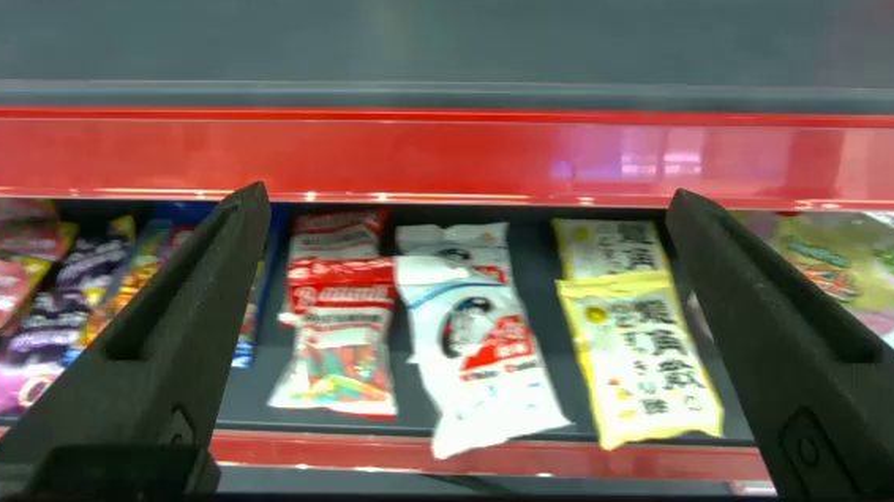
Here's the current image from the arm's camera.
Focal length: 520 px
What are the camera-frame x, y, z coordinates of the red shelf lip, in m? The axes are x right, y down, z forward. [0.123, -0.024, 0.191]
